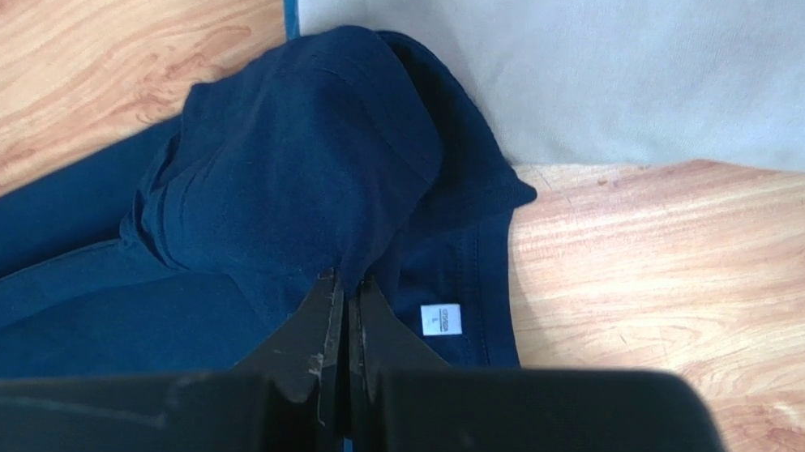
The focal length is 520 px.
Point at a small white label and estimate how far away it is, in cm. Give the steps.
Position in the image: (442, 315)
Edges: (422, 320), (461, 318)
Apparent size = sqrt((461 - 422)^2 + (320 - 318)^2) = 39 px
Physical size ≈ 2.0 cm
Depth = focal length * physical size / apparent size = 520 * 2.0 / 39 = 26.7 cm
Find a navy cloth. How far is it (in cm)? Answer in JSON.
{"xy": [132, 269], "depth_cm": 31.6}
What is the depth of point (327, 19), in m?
0.190
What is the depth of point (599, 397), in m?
0.033
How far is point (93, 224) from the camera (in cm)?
31.5
